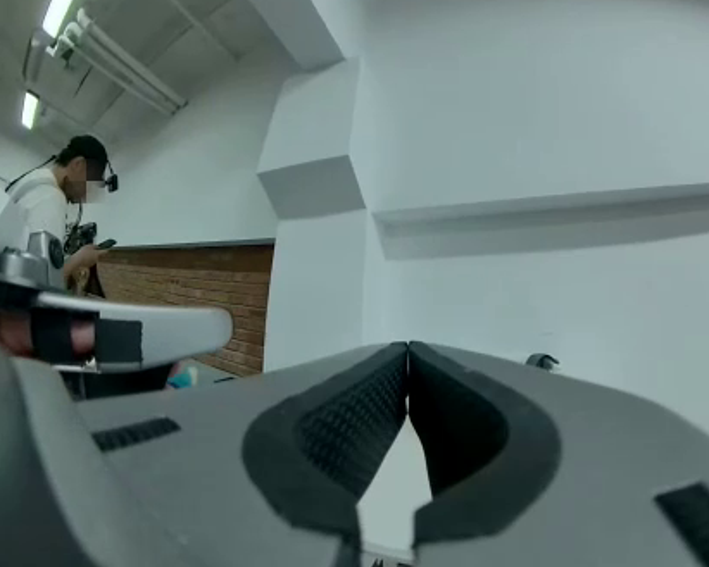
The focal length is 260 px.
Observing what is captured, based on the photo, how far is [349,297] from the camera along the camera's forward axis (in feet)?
2.775

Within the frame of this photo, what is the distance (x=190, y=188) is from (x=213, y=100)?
82.9 centimetres

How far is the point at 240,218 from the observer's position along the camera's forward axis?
1.224 metres

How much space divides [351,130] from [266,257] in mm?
762

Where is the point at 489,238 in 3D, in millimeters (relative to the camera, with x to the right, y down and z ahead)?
(473, -145, 834)

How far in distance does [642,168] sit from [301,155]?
1160mm

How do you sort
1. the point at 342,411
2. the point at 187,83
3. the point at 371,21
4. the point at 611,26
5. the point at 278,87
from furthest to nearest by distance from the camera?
1. the point at 187,83
2. the point at 278,87
3. the point at 371,21
4. the point at 611,26
5. the point at 342,411

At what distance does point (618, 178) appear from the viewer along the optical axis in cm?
50.6

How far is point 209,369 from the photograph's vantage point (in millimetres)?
1319

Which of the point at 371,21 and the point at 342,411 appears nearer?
the point at 342,411

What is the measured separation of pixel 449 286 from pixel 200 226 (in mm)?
1309

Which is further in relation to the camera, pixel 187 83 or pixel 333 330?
pixel 187 83

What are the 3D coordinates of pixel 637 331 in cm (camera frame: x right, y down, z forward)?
(90.4, 22.8, 58.1)

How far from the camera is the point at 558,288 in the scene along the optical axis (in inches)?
28.31

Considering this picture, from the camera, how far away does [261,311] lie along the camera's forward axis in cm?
125.9

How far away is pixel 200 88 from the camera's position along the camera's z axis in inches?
72.68

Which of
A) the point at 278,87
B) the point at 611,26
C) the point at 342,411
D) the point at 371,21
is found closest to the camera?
the point at 342,411

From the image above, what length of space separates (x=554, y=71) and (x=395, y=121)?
68.8 cm

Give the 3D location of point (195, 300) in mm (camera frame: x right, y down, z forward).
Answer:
(-934, 132, 1507)

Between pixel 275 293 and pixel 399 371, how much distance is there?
937 mm

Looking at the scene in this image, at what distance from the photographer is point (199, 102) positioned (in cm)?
177.6

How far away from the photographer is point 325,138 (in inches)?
31.02

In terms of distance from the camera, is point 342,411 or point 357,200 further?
point 357,200
